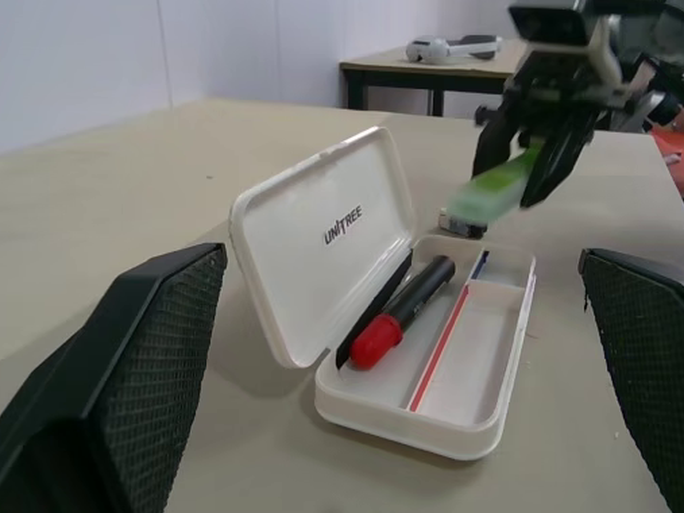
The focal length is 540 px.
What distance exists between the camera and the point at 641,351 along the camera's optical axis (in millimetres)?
80

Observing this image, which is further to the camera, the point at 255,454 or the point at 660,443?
the point at 255,454

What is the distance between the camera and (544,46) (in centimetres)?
29.3

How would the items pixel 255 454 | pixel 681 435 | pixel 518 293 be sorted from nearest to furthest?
pixel 681 435 < pixel 255 454 < pixel 518 293

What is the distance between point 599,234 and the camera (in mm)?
425

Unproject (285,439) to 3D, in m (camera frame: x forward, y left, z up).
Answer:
(0.227, 0.024, -0.077)

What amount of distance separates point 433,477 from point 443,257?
0.568ft

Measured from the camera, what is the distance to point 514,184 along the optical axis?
0.285 metres

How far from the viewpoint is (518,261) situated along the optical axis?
0.374 m

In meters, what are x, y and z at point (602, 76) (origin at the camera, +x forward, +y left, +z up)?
(0.291, -0.150, 0.104)

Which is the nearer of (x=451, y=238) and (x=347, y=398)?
(x=347, y=398)

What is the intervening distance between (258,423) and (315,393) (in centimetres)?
3.1

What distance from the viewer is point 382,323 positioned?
283 millimetres

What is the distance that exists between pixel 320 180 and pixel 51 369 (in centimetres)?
23.5

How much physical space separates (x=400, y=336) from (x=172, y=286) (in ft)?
0.703

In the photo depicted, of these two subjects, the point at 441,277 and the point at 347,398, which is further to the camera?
the point at 441,277

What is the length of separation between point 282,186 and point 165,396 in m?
0.189

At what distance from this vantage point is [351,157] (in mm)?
327

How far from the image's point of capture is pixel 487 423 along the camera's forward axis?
209mm

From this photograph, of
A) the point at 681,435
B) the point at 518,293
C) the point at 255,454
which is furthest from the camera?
the point at 518,293

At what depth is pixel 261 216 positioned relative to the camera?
24.2 cm

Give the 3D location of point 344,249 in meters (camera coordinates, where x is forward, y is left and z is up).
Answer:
(0.305, -0.002, 0.004)

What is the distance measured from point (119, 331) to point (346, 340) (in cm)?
21.1
